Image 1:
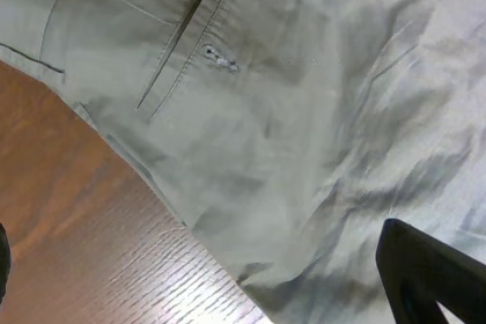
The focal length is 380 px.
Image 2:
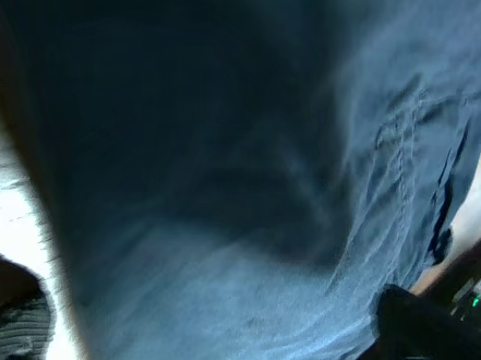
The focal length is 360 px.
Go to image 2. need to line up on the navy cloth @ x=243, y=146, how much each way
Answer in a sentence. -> Shift 1.1 cm right and 3.0 cm up.
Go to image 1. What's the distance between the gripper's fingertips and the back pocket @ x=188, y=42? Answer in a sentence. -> The fingertips are 14.1 cm from the back pocket @ x=188, y=42.
